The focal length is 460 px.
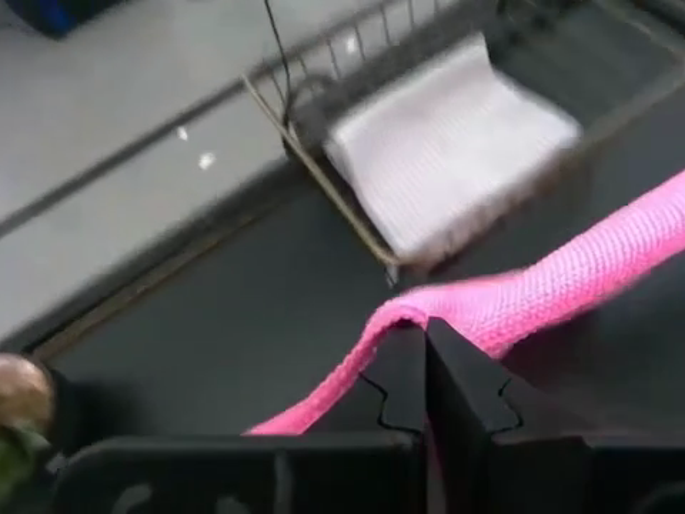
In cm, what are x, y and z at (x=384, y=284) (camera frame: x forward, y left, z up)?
(40.7, -3.8, -2.5)

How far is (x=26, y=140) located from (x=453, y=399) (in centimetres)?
215.3

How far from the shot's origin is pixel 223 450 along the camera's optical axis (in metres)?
0.04

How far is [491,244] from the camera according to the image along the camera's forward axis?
0.41 meters

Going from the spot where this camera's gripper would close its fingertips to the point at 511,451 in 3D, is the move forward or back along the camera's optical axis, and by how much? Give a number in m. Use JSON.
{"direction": "back", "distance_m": 0.056}

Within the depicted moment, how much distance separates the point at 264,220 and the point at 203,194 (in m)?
1.14

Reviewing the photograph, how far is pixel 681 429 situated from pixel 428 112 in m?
0.35

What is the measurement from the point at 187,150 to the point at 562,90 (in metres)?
1.40

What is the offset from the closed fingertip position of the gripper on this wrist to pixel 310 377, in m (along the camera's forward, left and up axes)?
(0.274, 0.045, -0.079)

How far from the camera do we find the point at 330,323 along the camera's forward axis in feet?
1.31

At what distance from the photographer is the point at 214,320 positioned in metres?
0.42

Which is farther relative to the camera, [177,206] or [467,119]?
[177,206]

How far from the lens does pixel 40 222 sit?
160.9 cm

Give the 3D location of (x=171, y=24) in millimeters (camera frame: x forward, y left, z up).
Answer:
(1979, 704, 963)

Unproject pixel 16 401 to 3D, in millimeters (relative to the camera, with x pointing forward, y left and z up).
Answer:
(343, 230, -103)

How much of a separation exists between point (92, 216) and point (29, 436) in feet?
4.61

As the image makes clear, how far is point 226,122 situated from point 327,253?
136.8cm

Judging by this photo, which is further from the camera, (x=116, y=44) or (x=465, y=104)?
(x=116, y=44)

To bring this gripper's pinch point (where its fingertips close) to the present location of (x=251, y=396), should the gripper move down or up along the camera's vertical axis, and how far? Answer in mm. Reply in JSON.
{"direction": "down", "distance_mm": 94}

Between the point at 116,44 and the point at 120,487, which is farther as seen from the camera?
the point at 116,44

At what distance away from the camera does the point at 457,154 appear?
443 millimetres

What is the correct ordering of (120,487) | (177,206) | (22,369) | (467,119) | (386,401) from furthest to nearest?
1. (177,206)
2. (467,119)
3. (22,369)
4. (386,401)
5. (120,487)

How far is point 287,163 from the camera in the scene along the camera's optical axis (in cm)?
47.2

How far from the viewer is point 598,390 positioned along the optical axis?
1.091ft

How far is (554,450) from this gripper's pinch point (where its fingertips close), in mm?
67

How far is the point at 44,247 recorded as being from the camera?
1.55 m

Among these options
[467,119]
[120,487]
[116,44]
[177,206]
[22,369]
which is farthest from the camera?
[116,44]
